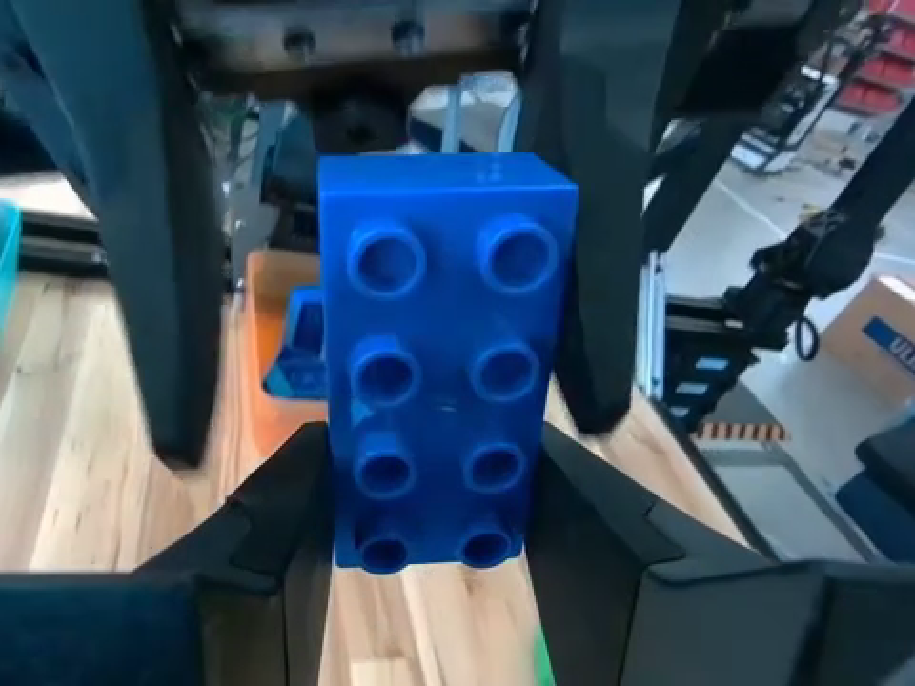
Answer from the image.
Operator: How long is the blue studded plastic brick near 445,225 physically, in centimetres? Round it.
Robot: It's about 6 cm long.
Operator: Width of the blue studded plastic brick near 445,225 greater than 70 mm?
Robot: No.
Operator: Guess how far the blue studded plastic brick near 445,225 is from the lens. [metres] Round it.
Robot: About 0.08 m from the camera.
